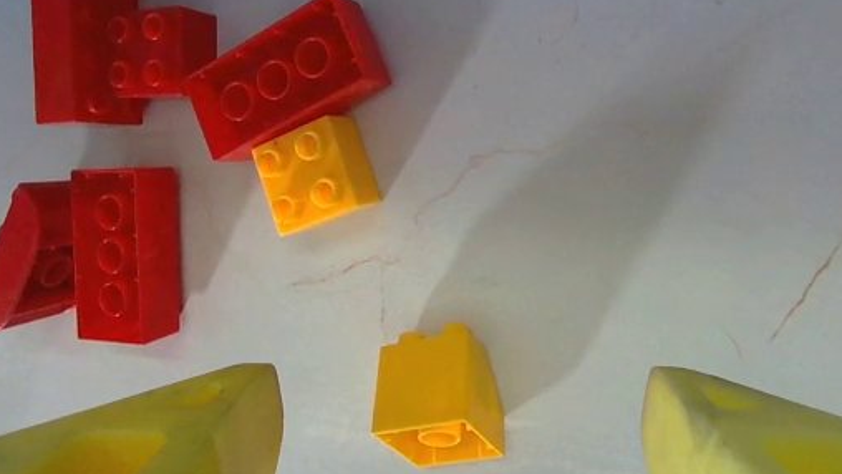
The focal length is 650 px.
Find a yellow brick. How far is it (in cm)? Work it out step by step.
Pixel: (438, 396)
Endpoints: (426, 333), (443, 465)
Size in the image = sqrt((443 - 426)^2 + (465 - 333)^2) = 133 px
Real size: about 4.3 cm
Depth = focal length * real size / size in the image = 650 * 4.3 / 133 = 21.0 cm
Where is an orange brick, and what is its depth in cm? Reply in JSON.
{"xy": [314, 173], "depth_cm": 21.1}
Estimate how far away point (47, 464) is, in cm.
6.5
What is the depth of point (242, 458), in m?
0.080
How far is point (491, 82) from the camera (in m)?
0.211
